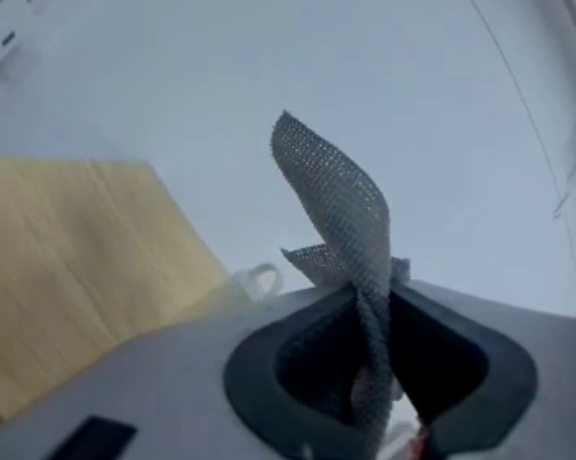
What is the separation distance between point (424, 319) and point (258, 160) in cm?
64.8

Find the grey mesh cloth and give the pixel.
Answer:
[343,212]

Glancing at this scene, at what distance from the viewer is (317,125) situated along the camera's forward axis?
2.165ft

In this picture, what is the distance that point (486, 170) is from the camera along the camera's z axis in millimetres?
742

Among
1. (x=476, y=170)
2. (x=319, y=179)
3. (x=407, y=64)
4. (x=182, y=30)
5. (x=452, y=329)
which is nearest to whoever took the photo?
(x=452, y=329)

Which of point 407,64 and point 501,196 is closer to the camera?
point 407,64

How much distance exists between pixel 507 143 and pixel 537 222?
0.481m

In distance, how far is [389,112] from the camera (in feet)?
2.173

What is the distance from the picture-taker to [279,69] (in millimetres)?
610

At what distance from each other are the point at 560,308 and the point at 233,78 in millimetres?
2182

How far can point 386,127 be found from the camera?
0.674m

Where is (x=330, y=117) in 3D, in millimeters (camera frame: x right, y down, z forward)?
(112, -321, 656)

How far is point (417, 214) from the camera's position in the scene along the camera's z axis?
29.76 inches

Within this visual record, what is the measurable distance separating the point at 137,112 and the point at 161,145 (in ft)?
0.380

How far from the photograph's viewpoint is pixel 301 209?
718 mm

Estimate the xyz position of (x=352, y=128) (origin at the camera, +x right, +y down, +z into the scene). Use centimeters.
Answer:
(18.0, -29.5, 66.9)

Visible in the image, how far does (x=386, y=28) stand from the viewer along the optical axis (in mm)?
585

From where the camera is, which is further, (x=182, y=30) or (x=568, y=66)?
(x=568, y=66)
